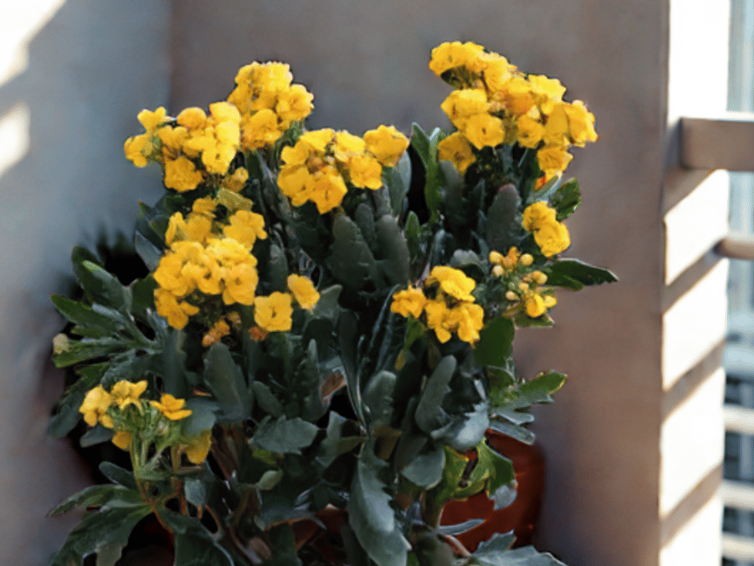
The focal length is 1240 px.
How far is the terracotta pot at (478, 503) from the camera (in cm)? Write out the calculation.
Edges: (490, 431), (489, 539)
Actual size ≈ 26.4 cm
Size in the image = sqrt((490 - 489)^2 + (539 - 431)^2) = 108 px
Distance from the camera = focal length * actual size / size in the image = 1240 * 26.4 / 108 = 303.1 cm
